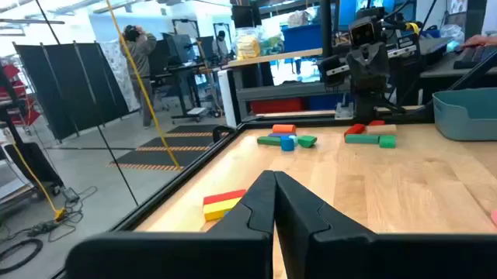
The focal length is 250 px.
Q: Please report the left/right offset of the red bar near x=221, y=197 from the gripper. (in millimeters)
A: 61 to the left
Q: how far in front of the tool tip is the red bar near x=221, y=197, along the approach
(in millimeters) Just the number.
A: 278
